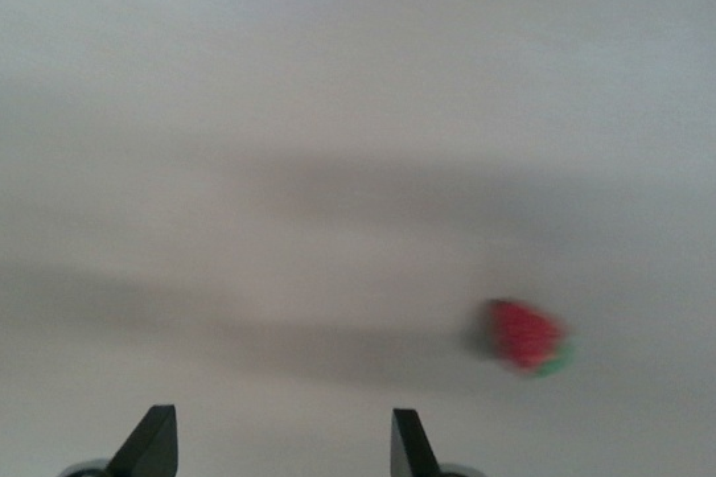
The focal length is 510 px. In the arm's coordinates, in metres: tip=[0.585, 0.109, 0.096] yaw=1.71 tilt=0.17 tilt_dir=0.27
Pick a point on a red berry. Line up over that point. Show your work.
Red berry: pixel (526, 336)
Where the gripper would land: (292, 303)
Error right in the picture ≈ 0.113 m
Error up in the picture ≈ -0.012 m
Picture right, in the arm's axes = (cos(yaw), sin(yaw)) = (cos(1.71), sin(1.71)) = (-0.139, 0.990)
Picture up, in the arm's axes = (-sin(yaw), cos(yaw)) = (-0.990, -0.139)
Move = error right · picture right + error up · picture up = 0.113 · (-0.139, 0.990) + (-0.012) · (-0.990, -0.139) = (-0.004, 0.114) m
Target = tip + move = (0.585, 0.109) + (-0.004, 0.114) = (0.581, 0.223) m
Distance to move = √((-0.004)² + 0.114²) = 0.114 m
Lined up before the move (within 0.02 m)? 0.114 ≥ 0.02, so no
